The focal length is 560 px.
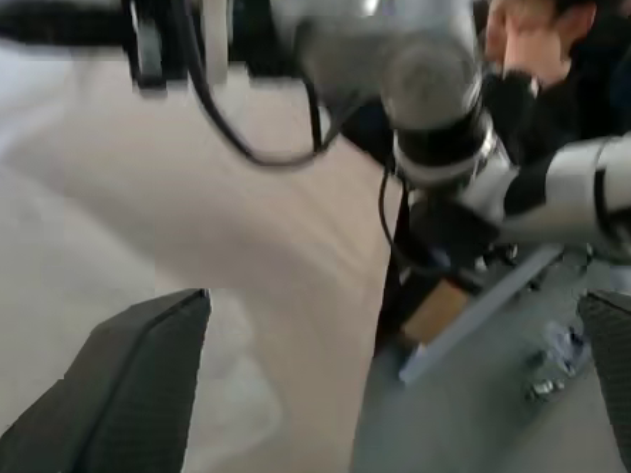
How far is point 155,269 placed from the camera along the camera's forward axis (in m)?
0.340

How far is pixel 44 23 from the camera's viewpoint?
0.901 feet

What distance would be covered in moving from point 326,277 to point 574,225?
18.7cm

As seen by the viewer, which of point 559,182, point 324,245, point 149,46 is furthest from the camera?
point 324,245

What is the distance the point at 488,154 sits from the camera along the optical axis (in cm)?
37.0

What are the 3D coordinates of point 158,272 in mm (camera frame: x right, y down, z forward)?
(-93, 21, 339)

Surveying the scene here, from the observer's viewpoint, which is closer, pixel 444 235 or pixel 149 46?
pixel 149 46

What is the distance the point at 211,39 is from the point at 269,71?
0.045 metres

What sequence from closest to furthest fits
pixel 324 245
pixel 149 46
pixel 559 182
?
pixel 149 46, pixel 559 182, pixel 324 245

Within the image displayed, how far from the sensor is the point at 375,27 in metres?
0.282

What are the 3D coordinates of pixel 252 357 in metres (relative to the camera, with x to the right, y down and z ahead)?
(-0.037, 0.072, 0.335)

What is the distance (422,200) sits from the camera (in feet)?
1.326

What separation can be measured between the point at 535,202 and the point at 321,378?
0.609 ft

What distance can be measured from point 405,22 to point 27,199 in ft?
0.734

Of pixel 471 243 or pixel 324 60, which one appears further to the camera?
pixel 471 243

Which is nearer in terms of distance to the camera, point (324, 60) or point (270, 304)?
point (324, 60)

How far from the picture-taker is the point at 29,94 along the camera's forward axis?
389 mm

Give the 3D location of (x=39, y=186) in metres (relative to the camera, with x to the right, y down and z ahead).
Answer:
(-0.159, -0.028, 0.331)

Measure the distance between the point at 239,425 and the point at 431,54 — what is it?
0.707ft

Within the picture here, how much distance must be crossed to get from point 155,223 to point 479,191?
0.720ft

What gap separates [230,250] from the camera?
400 mm

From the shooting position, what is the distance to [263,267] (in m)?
0.410

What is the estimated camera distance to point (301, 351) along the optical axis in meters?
0.367
